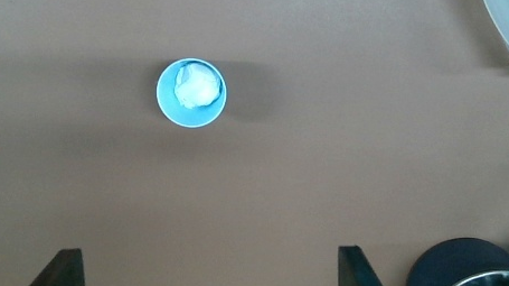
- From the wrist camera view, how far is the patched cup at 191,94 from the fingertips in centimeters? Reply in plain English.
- The patched cup at 191,94 sits 38.9 cm from the gripper's fingertips.
